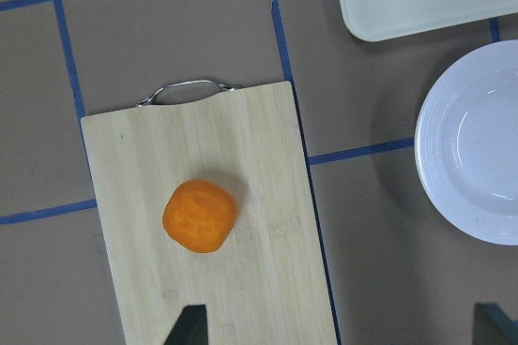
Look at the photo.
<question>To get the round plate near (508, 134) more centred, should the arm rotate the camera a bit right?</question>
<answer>yes</answer>
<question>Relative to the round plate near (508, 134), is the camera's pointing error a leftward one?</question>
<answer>yes</answer>
